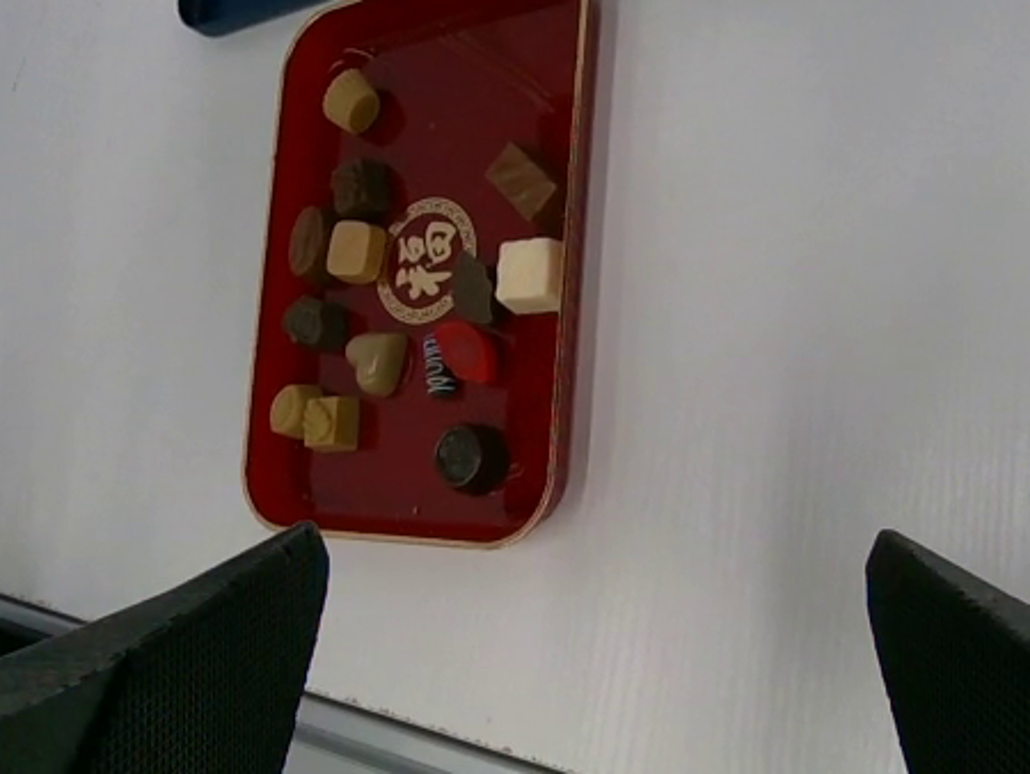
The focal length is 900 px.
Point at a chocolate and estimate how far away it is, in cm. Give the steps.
Position in the image: (358, 248)
Opposite edges: (350, 281), (362, 223)
Apparent size = √((362 - 350)² + (281 - 223)²) = 59 px
Real size ≈ 2.6 cm
Depth = focal length · real size / apparent size = 900 · 2.6 / 59 = 39.7 cm
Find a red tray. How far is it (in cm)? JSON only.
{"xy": [527, 60], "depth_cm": 37.1}
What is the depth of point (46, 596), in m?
0.503
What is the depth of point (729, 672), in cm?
30.3
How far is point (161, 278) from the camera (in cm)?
48.1
